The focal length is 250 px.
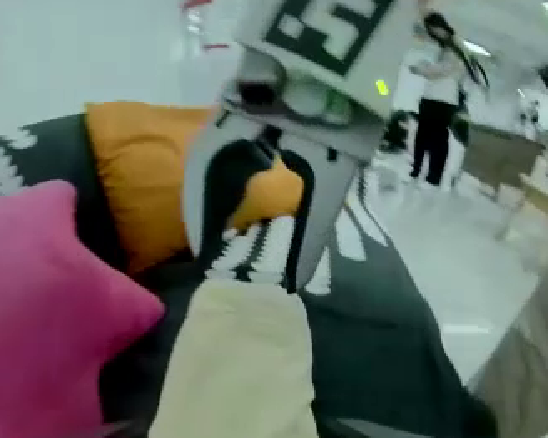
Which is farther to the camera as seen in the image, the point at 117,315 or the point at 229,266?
the point at 229,266

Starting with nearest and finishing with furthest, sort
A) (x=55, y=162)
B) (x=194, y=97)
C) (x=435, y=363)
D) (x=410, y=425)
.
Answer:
(x=410, y=425) → (x=435, y=363) → (x=55, y=162) → (x=194, y=97)

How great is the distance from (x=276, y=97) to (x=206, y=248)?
115mm

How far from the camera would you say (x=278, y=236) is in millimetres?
476

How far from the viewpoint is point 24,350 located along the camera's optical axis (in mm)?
100

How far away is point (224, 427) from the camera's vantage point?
11.8cm

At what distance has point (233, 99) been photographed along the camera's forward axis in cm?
18.0

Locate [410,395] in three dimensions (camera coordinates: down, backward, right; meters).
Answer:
(0.160, -0.195, 0.141)

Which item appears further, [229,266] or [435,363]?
[229,266]

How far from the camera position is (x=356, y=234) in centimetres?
51.4

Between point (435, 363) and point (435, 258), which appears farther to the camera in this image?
point (435, 258)

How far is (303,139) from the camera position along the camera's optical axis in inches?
6.90

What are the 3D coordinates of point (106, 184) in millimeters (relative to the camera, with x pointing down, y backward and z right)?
(-75, -398, -286)

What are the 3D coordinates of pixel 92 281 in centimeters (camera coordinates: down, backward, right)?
(4.6, -18.3, -15.8)

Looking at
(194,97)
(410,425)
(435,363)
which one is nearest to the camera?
(410,425)

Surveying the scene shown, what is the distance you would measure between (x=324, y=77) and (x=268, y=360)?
0.189 metres

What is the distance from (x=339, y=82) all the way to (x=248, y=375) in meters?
0.195

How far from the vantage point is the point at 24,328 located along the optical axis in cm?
10.8

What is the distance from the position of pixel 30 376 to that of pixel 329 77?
0.847 ft

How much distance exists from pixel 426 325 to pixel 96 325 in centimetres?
38.0

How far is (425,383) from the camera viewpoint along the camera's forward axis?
0.209 m

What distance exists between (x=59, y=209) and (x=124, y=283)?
11.0 centimetres

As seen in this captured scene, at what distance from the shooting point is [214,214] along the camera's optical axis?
19.7 cm
